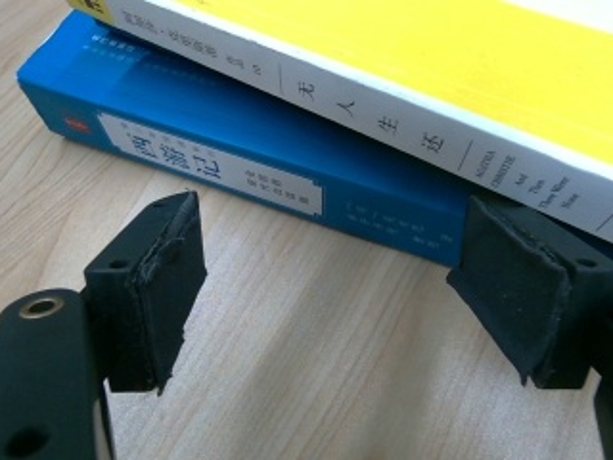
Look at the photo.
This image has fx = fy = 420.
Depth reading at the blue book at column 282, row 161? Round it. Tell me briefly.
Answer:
Around 12 centimeters.
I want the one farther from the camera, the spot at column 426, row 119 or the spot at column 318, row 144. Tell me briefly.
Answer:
That would be the spot at column 318, row 144.
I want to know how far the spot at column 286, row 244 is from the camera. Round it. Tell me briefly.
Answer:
14 centimeters, roughly.
